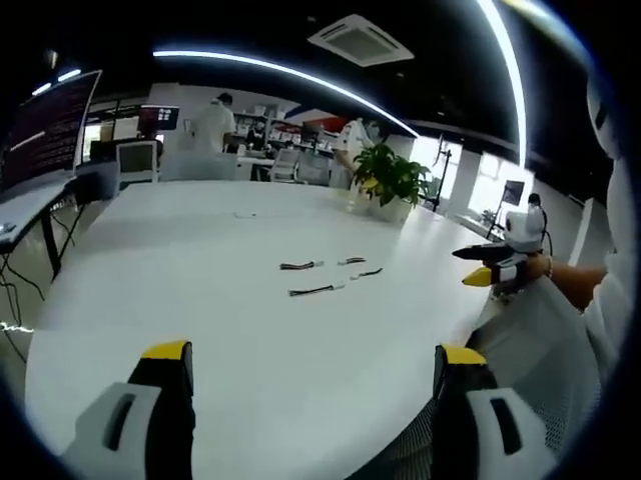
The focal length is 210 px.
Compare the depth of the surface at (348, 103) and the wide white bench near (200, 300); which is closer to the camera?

The wide white bench near (200, 300).

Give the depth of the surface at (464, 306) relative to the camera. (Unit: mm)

371 millimeters.

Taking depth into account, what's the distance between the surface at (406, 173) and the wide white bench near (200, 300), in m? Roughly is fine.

0.82 meters.

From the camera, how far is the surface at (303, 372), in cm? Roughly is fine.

19 centimeters.

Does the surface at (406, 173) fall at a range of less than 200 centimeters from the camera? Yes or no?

Yes.

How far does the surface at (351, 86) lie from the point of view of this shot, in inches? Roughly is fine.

144 inches.

